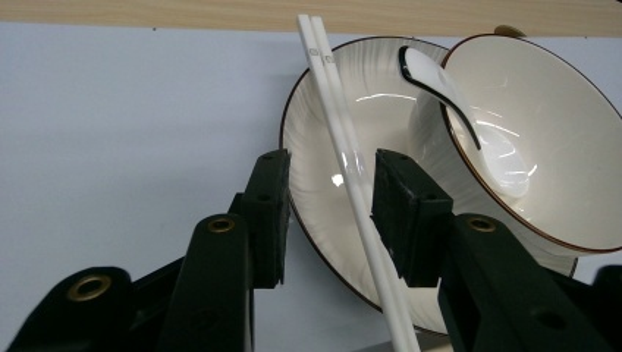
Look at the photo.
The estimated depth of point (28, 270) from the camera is 13.5cm.
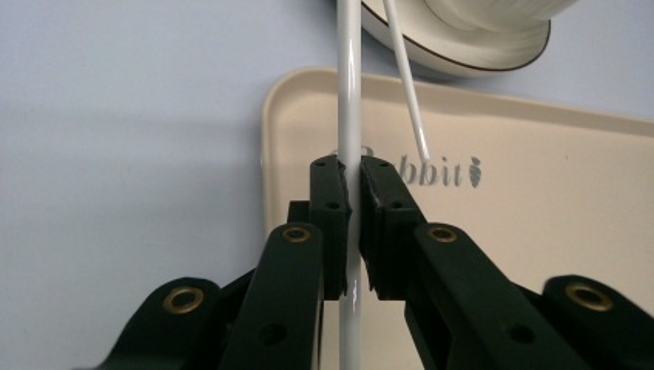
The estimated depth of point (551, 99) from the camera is 25.2cm.
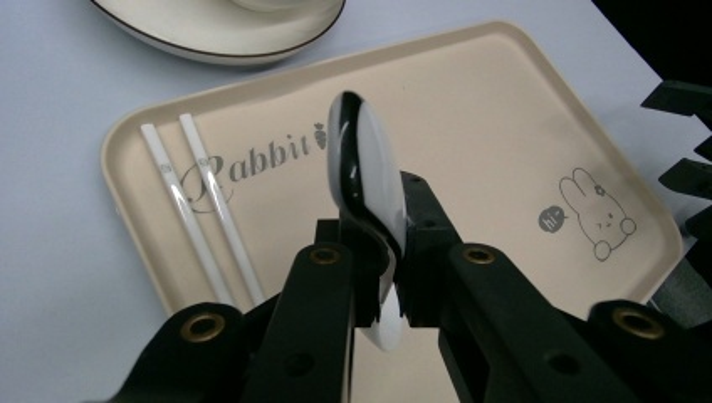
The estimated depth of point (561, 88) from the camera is 35.0cm.
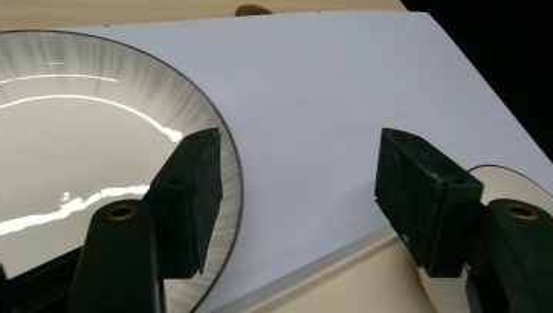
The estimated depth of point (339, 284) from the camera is 20.7cm.
